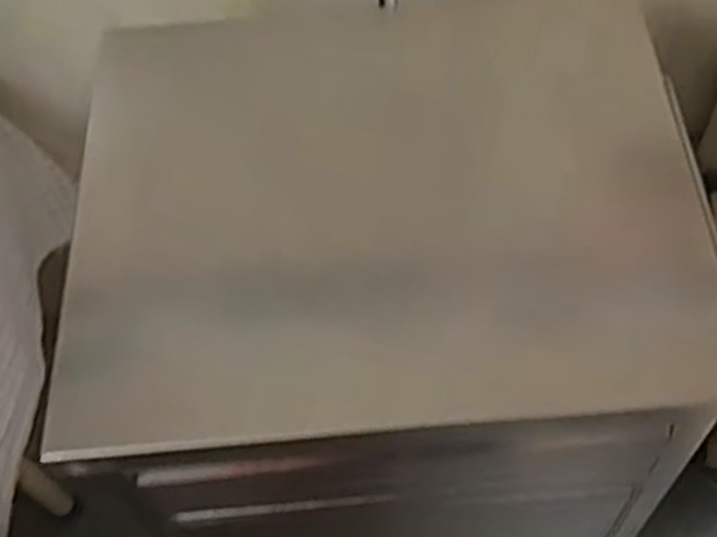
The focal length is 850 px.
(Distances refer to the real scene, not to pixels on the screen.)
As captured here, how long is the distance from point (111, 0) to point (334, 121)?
24.6 cm

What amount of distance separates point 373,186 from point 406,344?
0.658ft

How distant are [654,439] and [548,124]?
40.1 cm

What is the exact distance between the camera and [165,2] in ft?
2.856

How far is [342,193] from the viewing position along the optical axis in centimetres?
93.2

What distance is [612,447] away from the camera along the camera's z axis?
0.639 metres

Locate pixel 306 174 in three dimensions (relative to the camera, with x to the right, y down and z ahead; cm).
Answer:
(-5.3, -9.6, 90.7)

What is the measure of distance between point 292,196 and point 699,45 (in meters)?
0.472

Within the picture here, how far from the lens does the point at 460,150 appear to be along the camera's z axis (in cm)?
93.1

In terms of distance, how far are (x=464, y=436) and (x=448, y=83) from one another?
41.0 cm

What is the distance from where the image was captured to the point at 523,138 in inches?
36.15

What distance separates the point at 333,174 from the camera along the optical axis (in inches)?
36.08

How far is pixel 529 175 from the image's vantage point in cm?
93.5

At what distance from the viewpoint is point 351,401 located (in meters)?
1.024

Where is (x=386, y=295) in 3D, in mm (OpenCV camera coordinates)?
(35, 34, 996)

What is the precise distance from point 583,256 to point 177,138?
0.460m

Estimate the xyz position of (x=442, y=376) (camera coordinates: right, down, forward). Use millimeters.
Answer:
(105, 134, 1030)

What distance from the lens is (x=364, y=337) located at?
3.294 feet

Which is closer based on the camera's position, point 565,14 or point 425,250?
point 565,14

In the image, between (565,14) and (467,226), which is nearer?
(565,14)
